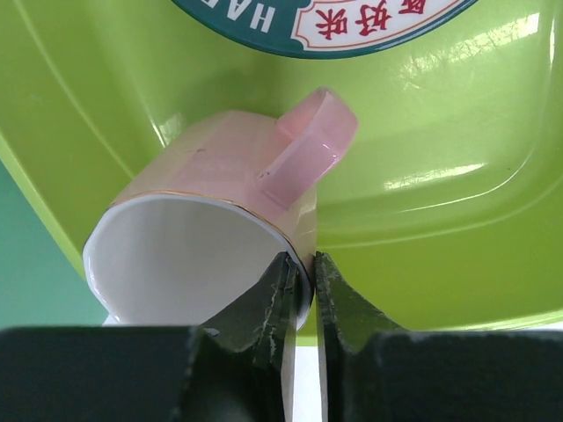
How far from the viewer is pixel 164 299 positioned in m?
0.166

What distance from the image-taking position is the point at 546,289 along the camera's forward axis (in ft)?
0.543

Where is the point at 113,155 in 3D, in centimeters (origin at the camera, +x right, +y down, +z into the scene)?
(-9.1, -3.0, 21.6)

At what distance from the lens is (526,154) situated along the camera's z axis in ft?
0.658

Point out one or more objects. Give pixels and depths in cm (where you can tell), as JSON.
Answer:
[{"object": "printed plate", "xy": [347, 21], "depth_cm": 15.7}, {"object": "pink cup", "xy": [215, 202]}, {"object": "lime-green tub", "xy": [496, 212], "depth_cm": 21.1}]

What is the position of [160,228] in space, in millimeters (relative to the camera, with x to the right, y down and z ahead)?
(-52, 7, 170)

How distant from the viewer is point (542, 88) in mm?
184

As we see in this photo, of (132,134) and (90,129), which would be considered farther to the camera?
(132,134)

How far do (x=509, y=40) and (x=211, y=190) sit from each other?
0.165m

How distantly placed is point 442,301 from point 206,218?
0.406ft

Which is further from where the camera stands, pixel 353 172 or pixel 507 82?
pixel 353 172

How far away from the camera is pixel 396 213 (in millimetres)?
235

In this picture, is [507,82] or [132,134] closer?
[507,82]

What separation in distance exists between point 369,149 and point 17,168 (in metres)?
0.174

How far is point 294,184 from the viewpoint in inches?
5.03

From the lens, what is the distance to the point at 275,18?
0.535ft

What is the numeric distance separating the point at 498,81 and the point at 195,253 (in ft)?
0.573

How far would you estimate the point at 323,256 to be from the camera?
13.5 cm
